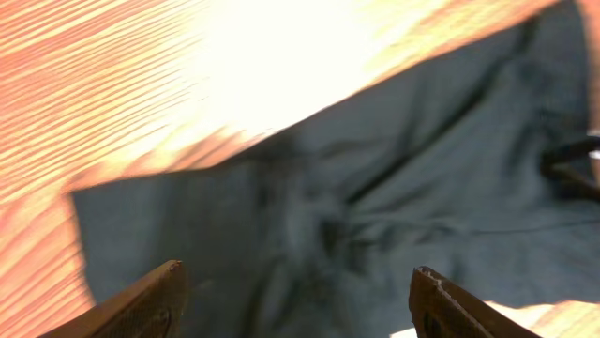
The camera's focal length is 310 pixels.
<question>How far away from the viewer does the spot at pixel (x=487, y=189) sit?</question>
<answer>The depth is 0.258 meters.</answer>
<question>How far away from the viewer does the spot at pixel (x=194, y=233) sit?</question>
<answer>The depth is 0.229 meters.</answer>
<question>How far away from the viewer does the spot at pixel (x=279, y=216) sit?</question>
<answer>The depth is 0.236 meters.</answer>
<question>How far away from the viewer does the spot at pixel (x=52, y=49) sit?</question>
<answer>The depth is 0.211 meters.</answer>
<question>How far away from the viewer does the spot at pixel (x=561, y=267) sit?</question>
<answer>The depth is 0.271 meters.</answer>
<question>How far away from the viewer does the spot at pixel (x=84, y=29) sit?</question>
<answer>The depth is 0.213 meters.</answer>
